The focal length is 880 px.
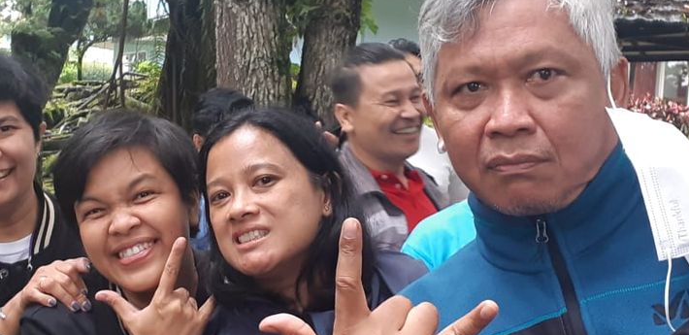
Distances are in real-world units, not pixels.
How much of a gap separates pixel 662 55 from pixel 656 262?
9.72 meters

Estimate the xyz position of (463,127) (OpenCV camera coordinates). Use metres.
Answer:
(0.21, -0.07, 1.61)

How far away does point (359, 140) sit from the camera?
373 centimetres

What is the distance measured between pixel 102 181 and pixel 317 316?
65cm

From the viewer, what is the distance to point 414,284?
1.83 meters

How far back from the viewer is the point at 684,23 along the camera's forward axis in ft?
27.9

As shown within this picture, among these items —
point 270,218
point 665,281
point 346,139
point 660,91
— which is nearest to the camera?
point 665,281

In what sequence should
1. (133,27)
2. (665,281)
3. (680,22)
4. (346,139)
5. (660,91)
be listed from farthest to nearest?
(660,91), (133,27), (680,22), (346,139), (665,281)

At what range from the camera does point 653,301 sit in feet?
5.01

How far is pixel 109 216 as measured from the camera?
2184 millimetres

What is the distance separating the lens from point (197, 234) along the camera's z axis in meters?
2.69

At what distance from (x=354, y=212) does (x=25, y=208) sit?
1089mm

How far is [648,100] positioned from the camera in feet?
80.0

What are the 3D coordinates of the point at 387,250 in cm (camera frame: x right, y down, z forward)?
(11, 21, 231)

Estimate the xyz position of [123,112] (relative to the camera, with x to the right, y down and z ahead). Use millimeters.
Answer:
(-600, -151, 2377)

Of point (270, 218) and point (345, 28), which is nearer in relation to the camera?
point (270, 218)

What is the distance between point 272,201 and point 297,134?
0.72ft

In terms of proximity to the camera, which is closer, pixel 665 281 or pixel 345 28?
pixel 665 281

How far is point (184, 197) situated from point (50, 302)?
1.39ft

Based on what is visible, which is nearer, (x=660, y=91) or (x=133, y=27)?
(x=133, y=27)

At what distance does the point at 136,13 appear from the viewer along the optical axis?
449 inches

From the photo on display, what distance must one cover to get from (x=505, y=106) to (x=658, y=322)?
17.5 inches

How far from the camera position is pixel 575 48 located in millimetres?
1585
